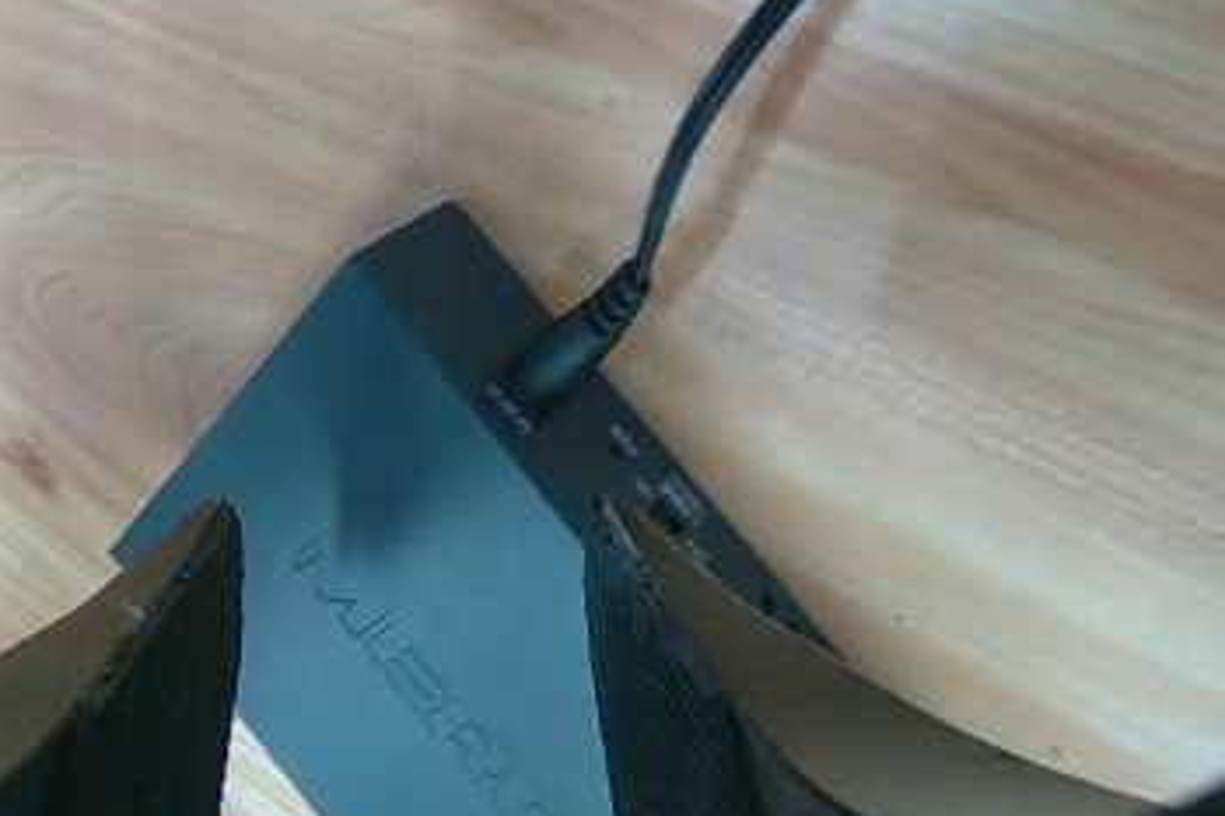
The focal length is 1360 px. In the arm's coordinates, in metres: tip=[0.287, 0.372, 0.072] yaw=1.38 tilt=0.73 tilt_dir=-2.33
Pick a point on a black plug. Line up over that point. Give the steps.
Black plug: at (565, 365)
Going straight down, the gripper lands at: (659, 343)
Gap right in the image ≈ -0.004 m
Gap up in the image ≈ 0.002 m
Image right, in the arm's axes = (cos(yaw), sin(yaw)) = (cos(1.38), sin(1.38)) = (0.190, 0.982)
Image up, in the arm's axes = (-sin(yaw), cos(yaw)) = (-0.982, 0.190)
Move = gap right × image right + gap up × image up = -0.004 × (0.190, 0.982) + 0.002 × (-0.982, 0.190) = (-0.003, -0.004) m
Goal = tip + move = (0.287, 0.372) + (-0.003, -0.004) = (0.284, 0.368) m
Length of the move = √((-0.003)² + (-0.004)²) = 0.005 m
Lined up before the move (within 0.02 m)? 0.005 < 0.02, so yes
